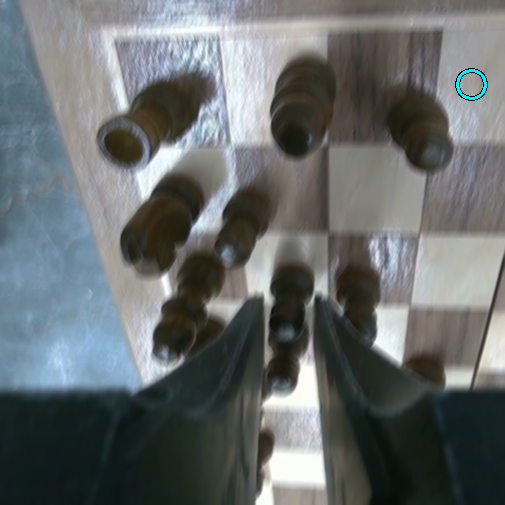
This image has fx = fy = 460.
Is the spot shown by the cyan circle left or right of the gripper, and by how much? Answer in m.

right 0.050 metres

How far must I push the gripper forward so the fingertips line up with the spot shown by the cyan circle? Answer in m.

approx. 0.031 metres

